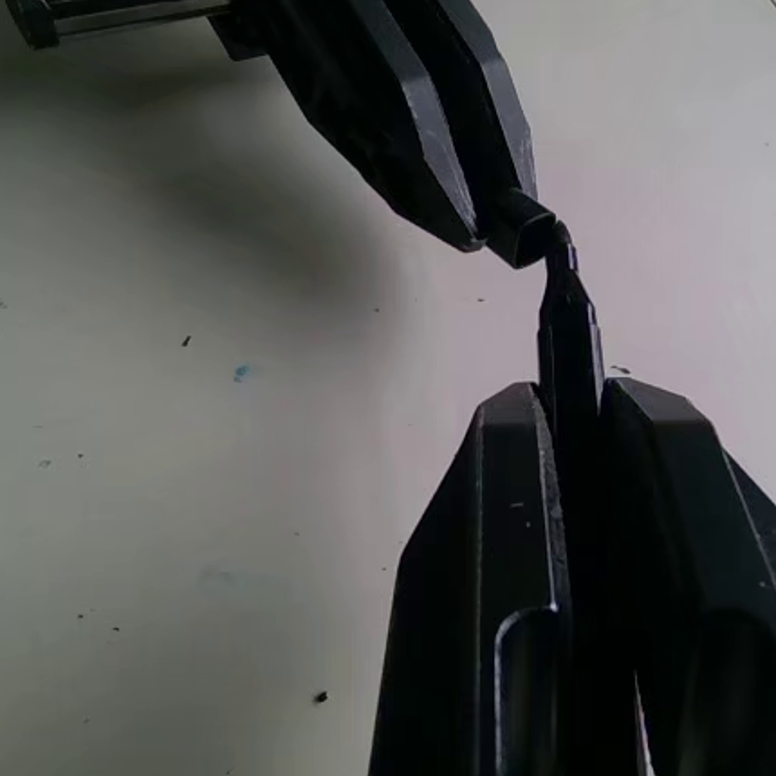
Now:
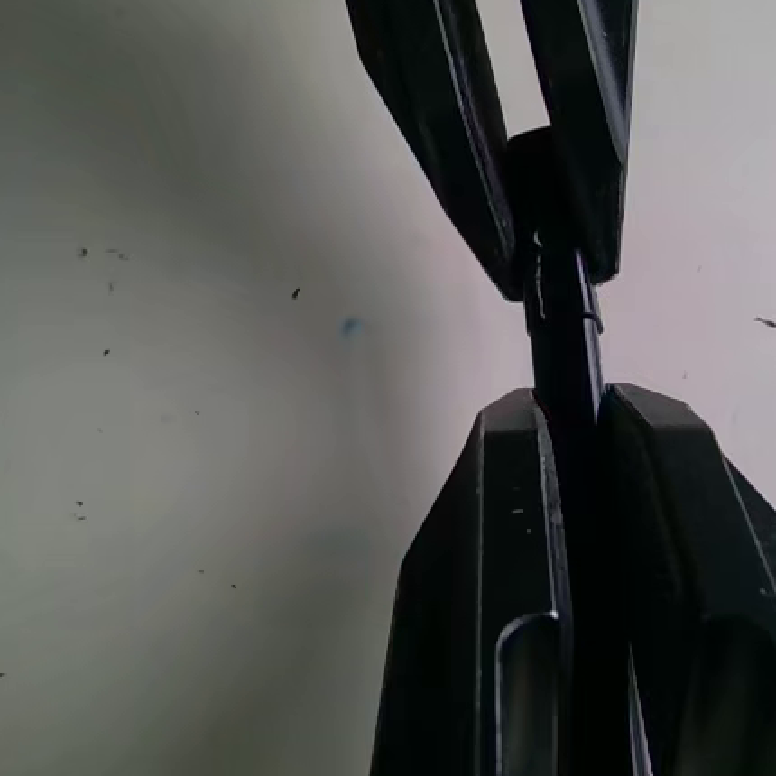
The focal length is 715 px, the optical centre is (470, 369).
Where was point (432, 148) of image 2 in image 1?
moved
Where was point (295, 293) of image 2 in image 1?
[185, 341]
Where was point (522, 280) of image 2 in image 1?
moved
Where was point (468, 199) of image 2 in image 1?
moved
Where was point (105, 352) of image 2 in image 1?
out of view
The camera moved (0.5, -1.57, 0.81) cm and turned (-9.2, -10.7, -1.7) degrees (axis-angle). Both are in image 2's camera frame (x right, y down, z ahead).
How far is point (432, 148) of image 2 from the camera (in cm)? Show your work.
Same point in image 1: it moved, so can't triangulate
Estimated depth ≈ 9.4 cm
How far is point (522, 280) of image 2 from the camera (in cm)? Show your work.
Same point in image 1: it moved, so can't triangulate
Estimated depth ≈ 10.2 cm
